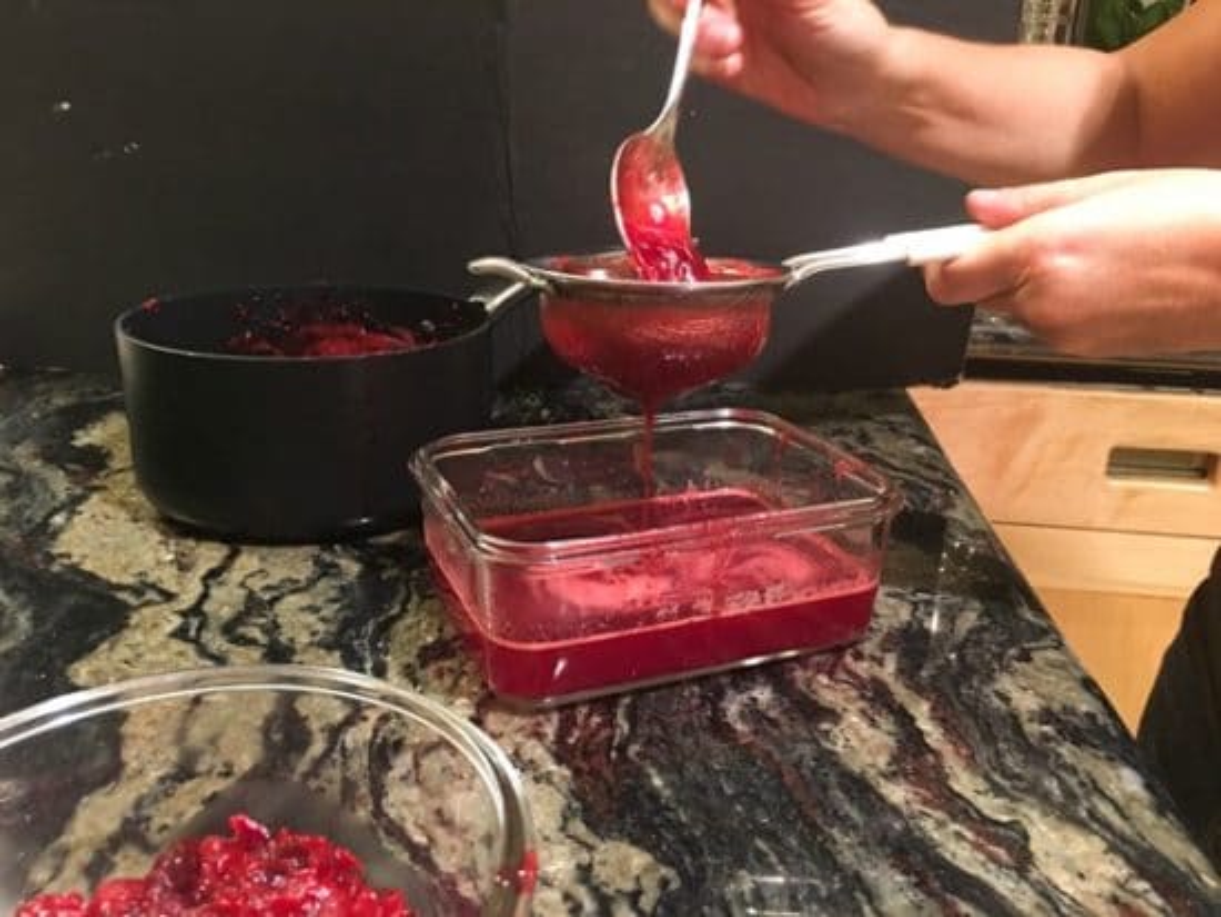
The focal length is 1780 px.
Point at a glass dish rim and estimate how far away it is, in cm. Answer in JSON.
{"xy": [651, 536], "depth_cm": 78.0}
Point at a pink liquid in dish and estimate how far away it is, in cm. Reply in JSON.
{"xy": [651, 598], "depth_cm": 78.9}
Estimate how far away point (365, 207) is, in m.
1.14
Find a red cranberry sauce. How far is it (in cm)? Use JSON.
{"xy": [238, 882], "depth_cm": 64.8}
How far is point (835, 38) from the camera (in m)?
1.03
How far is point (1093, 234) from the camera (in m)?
0.84
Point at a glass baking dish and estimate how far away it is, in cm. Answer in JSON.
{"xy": [651, 547], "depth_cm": 78.2}
